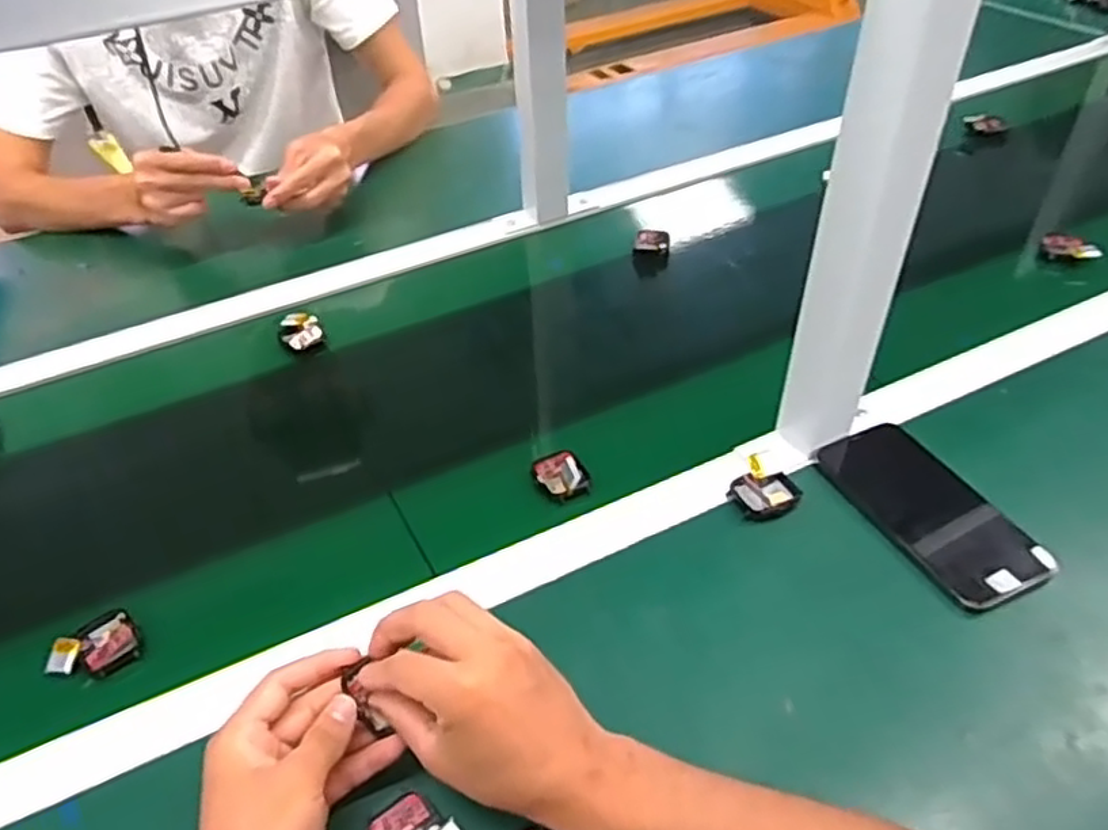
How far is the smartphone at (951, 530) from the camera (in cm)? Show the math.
Opposite edges: (840, 439), (1022, 593)
Physical size across the line of sight ≈ 16.9 cm
Apparent size = √((1022 − 840)² + (593 − 439)²) = 238 px
Focal length ≈ 800 px
Depth = focal length × physical size / apparent size = 800 × 16.9 / 238 = 56.8 cm
